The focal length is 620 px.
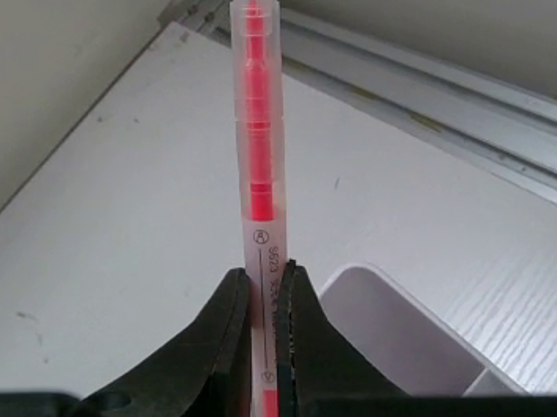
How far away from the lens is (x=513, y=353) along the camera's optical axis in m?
0.288

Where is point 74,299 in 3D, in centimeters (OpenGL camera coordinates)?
(-14.5, -6.5, -44.6)

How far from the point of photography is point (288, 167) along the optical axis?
16.23 inches

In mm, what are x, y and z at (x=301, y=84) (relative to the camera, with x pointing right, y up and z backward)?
(16, 89, -444)

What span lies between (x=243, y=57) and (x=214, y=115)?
0.353m

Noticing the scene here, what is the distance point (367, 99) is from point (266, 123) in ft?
1.037

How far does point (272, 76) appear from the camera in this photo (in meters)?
0.125

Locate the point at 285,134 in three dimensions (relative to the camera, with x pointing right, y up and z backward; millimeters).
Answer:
(5, 51, -427)

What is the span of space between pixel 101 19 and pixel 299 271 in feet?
1.551

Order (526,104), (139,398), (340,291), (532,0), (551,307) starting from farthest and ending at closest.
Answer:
(526,104)
(532,0)
(551,307)
(340,291)
(139,398)

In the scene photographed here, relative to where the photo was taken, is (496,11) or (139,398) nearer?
(139,398)

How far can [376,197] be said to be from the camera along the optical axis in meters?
0.368

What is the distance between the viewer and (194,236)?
1.383 ft

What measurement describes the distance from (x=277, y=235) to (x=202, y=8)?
1.591 ft

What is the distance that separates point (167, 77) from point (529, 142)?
0.984 feet

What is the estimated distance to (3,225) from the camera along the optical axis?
530mm

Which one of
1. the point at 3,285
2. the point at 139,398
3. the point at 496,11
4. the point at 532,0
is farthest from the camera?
the point at 3,285

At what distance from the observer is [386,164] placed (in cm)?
37.7

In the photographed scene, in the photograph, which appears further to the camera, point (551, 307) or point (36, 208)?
point (36, 208)

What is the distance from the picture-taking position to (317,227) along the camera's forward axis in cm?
37.7

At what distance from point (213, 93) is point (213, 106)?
0.53 inches

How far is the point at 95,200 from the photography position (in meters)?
0.491

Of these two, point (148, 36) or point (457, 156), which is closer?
point (457, 156)
